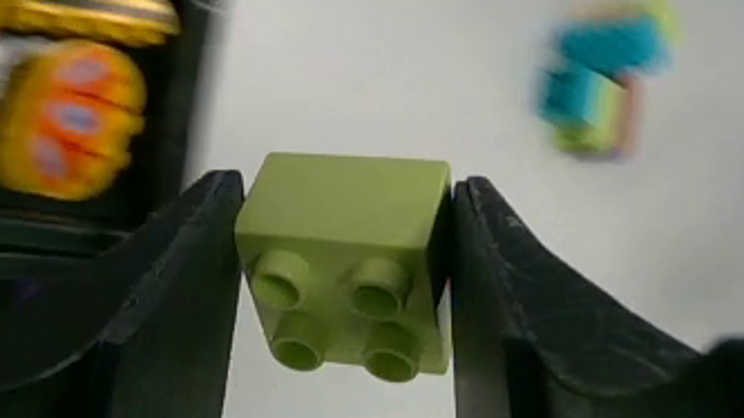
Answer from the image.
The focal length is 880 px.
Q: What's the grasp width for the lime brick?
Options: 0.7 centimetres | 2.9 centimetres | 5.9 centimetres | 1.4 centimetres
A: 2.9 centimetres
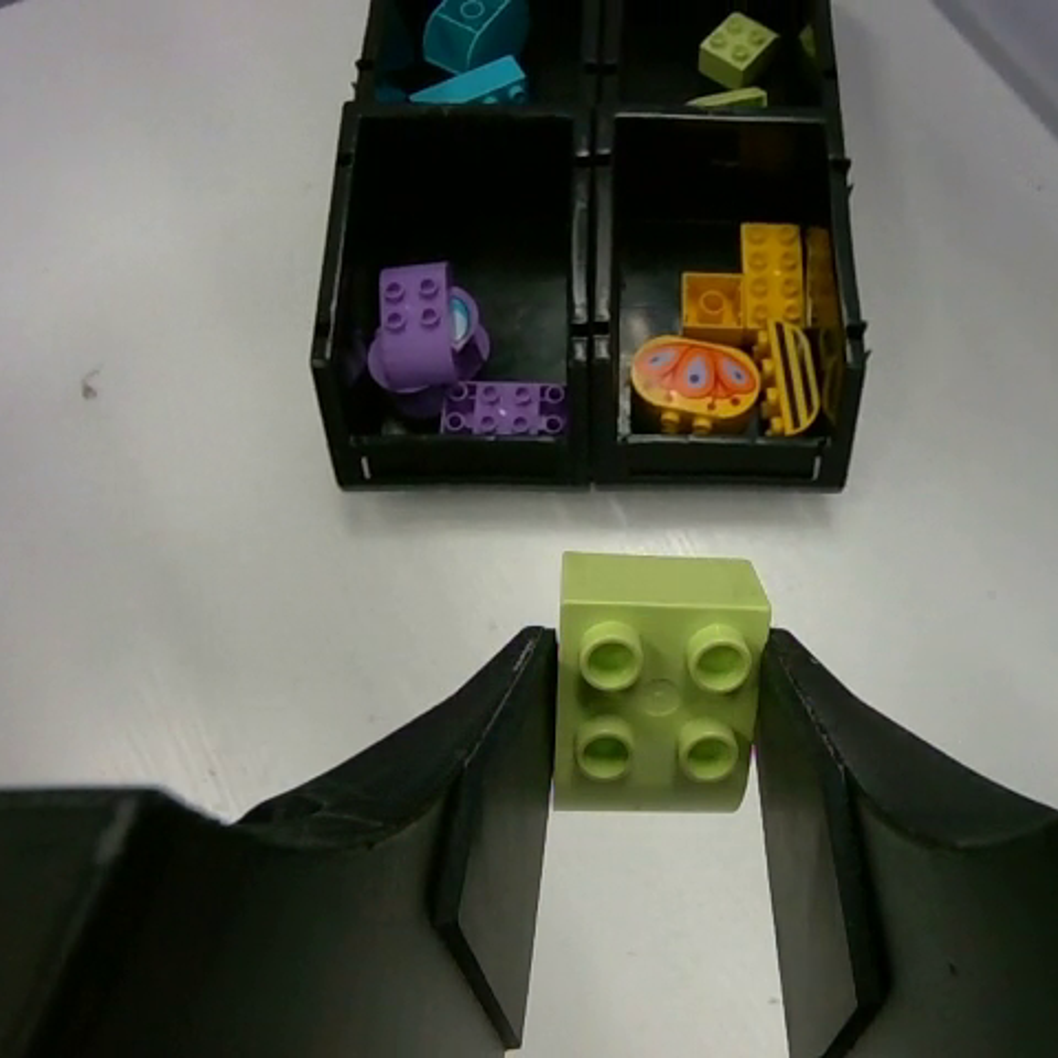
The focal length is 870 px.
Q: What's the grasp width for the orange-yellow brick located at 761,287?
Options: 5.0 centimetres | 3.2 centimetres
A: 3.2 centimetres
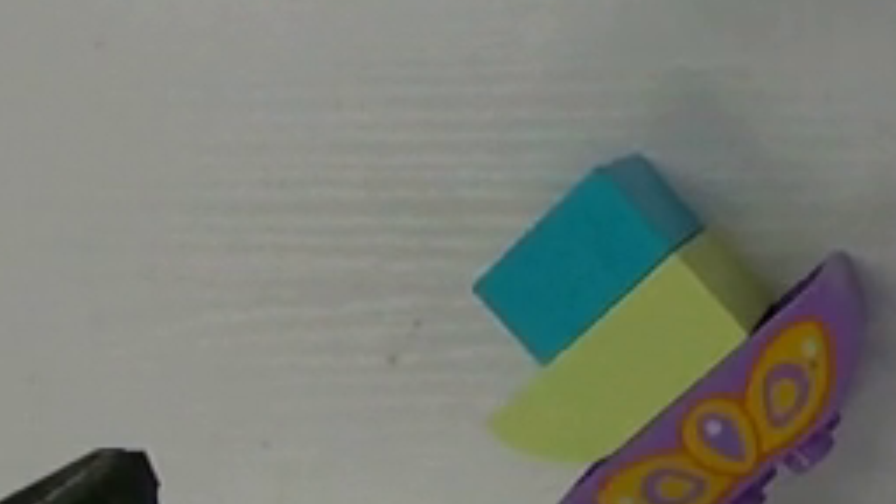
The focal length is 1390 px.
Q: What's the grasp width for the teal brick located at 593,253?
A: 1.9 centimetres
